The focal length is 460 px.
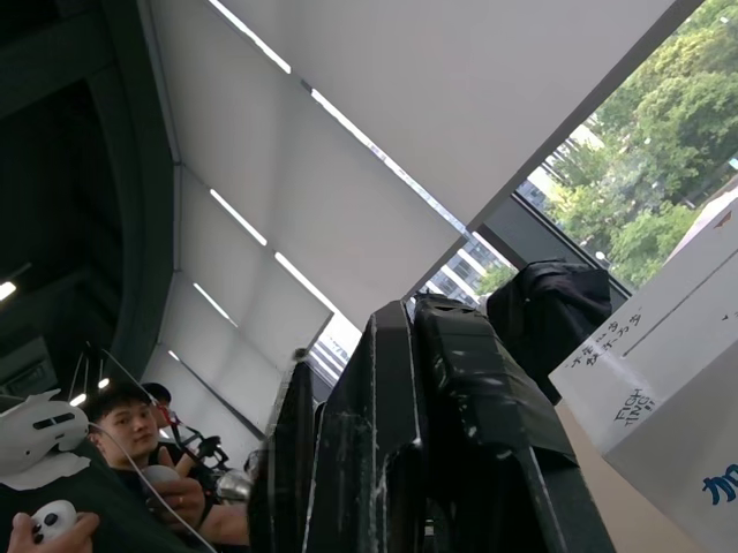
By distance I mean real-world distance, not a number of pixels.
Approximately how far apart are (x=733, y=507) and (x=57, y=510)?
0.588m

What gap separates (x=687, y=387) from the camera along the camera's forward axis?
189 mm

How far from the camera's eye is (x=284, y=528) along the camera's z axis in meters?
0.070

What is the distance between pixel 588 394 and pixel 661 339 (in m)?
0.047

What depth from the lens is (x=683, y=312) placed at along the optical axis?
22.9cm

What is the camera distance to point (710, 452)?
18.8 centimetres

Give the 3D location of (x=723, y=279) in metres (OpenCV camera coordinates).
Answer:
(0.178, 0.001, 0.222)

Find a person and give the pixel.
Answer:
(128, 427)

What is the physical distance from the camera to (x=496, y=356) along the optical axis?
6.7 centimetres

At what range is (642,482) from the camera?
193 millimetres

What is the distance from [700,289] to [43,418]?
65.1cm

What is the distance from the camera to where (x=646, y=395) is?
204mm

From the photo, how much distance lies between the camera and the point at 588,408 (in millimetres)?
235

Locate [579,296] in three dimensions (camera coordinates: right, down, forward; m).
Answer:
(0.415, 0.037, 0.864)

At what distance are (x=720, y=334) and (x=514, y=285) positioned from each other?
759mm

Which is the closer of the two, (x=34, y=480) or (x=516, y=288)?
(x=34, y=480)

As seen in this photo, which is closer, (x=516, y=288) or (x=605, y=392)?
(x=605, y=392)
